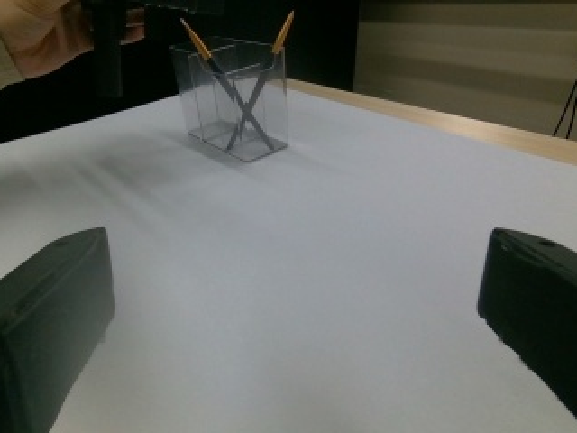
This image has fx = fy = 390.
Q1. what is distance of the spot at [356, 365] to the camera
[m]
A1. That's 0.194m.

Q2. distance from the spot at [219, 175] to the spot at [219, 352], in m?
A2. They're about 0.202m apart.

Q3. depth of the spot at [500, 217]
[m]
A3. About 0.291m.

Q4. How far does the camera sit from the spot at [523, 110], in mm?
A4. It's roughly 1335mm from the lens.

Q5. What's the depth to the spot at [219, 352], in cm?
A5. The camera is 20.4cm from the spot at [219, 352].

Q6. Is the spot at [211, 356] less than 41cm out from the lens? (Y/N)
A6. Y

